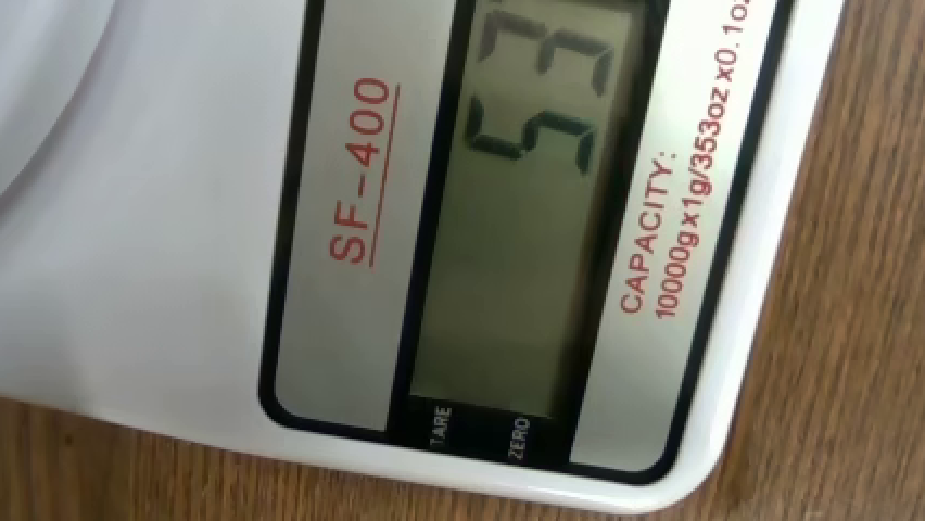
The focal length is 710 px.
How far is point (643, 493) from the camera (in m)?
0.095
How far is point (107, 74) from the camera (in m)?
0.084
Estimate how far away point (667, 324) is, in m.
0.090
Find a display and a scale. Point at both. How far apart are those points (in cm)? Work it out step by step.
Display: at (554, 33), depth ≈ 8.3 cm
Scale: at (324, 205), depth ≈ 8.7 cm
Gap in the image plane ≈ 3.4 cm
Depth gap = 8.7 - 8.3 = 0.4 cm
Straight-line distance = √(gap in the image plane² + depth gap²) = √(3.4² + 0.4²) = 3.4 cm
